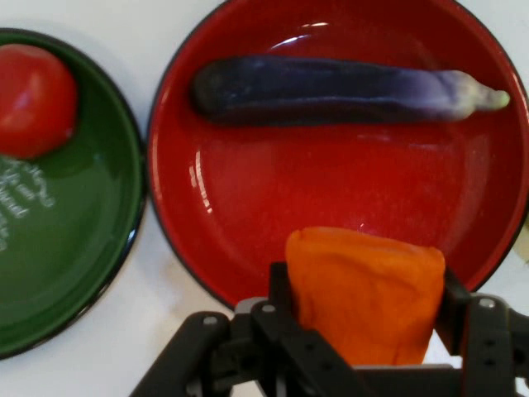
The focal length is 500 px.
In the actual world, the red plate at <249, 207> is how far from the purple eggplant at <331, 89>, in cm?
9.7 cm

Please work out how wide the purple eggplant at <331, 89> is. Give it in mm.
Something like 40 mm.

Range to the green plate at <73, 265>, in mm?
The depth is 347 mm.

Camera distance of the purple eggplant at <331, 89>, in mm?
326 mm.

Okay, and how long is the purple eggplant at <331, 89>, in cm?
That's around 20.5 cm.

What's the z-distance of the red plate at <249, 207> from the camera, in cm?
The camera is 34.9 cm from the red plate at <249, 207>.

